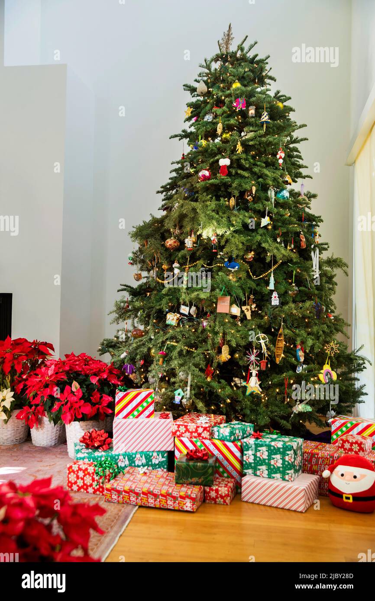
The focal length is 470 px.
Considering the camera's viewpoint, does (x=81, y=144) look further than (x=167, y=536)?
Yes

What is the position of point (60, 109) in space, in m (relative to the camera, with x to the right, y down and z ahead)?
(-1.33, -2.01, 4.89)

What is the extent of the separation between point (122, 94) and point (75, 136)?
0.87 metres

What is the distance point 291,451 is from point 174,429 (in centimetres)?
68

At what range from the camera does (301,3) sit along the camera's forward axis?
5.20 meters

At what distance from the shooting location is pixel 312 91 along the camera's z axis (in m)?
5.14

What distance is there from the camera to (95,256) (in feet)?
18.0

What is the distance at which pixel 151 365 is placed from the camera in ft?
10.7

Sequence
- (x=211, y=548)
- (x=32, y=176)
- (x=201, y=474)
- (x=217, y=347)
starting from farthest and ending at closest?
(x=32, y=176)
(x=217, y=347)
(x=201, y=474)
(x=211, y=548)

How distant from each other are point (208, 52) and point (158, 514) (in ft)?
16.2

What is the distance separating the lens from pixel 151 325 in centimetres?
340

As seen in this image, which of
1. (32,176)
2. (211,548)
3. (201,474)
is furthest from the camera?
(32,176)

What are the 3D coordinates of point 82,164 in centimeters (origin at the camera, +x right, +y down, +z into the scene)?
(-119, -153, 524)

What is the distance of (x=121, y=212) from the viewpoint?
17.9ft

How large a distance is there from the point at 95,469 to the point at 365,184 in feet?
11.0

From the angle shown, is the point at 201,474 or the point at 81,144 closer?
the point at 201,474

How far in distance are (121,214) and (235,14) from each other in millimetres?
2603

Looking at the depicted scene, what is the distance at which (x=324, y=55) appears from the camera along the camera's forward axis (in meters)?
5.16

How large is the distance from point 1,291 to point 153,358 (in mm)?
2372

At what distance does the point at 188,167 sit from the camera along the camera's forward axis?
3.54m

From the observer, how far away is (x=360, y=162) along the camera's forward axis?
445 centimetres

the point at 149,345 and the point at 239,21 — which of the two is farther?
the point at 239,21
